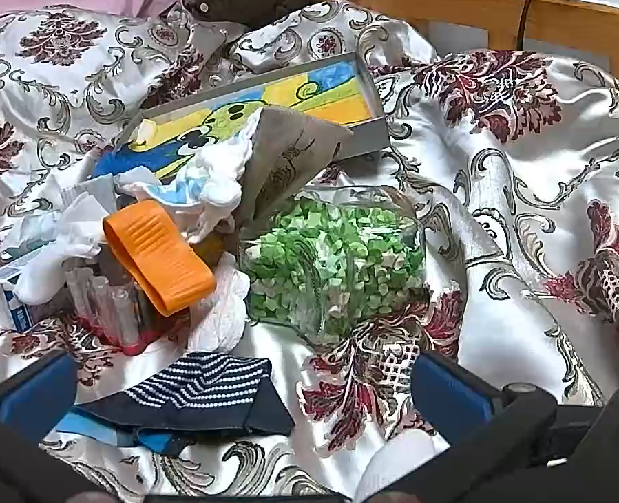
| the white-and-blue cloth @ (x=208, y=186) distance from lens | 0.395 meters |
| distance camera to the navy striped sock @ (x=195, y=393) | 0.352 meters |
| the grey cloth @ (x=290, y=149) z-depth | 0.441 meters |
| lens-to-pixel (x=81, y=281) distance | 0.426 meters |
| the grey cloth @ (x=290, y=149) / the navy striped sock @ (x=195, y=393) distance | 0.220 meters |
